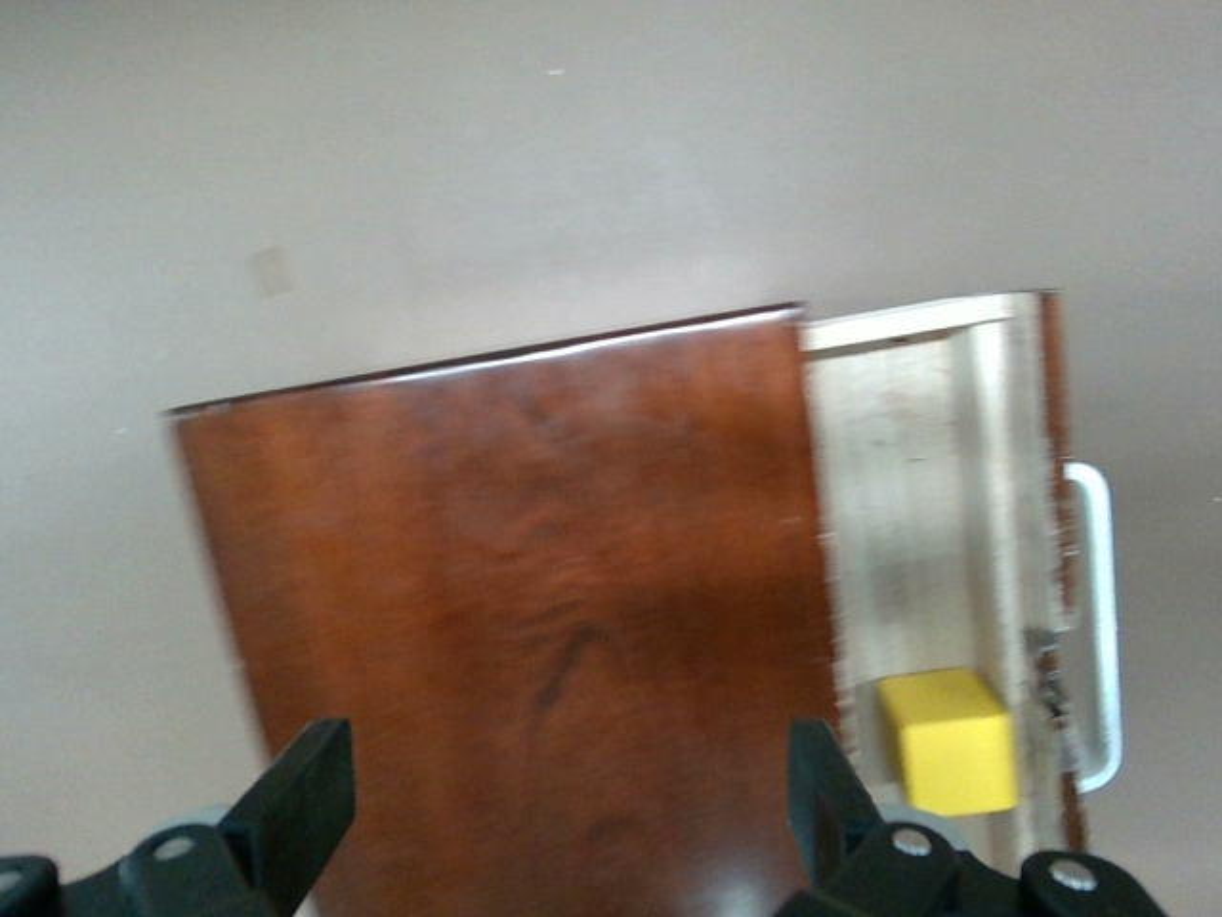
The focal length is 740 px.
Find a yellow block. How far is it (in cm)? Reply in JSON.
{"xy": [946, 738], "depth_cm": 33.8}
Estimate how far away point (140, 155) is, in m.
0.490
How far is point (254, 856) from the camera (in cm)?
11.4
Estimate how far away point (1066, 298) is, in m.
0.449
